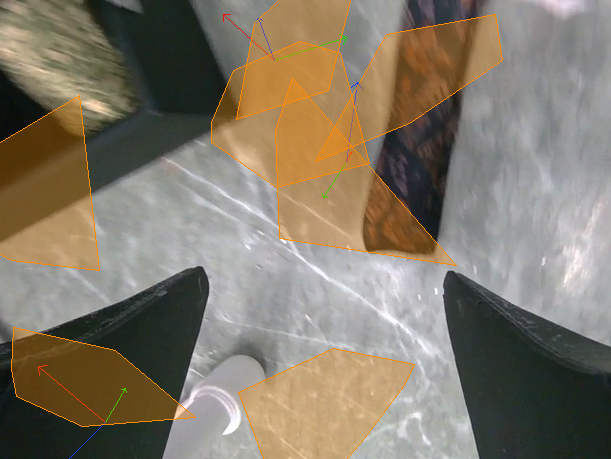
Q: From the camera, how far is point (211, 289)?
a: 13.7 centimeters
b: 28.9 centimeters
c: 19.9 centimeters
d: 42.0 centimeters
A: b
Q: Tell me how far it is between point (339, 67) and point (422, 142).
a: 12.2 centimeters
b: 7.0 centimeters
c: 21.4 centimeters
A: b
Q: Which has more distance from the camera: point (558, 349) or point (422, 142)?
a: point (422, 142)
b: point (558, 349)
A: a
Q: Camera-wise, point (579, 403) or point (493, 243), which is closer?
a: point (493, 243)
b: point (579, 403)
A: b
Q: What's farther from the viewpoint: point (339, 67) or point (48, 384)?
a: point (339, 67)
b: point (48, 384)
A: a
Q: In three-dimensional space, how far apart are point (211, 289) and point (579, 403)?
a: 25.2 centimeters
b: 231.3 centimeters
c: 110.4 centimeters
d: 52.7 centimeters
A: a
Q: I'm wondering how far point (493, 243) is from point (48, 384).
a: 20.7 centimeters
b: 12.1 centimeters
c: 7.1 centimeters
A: a
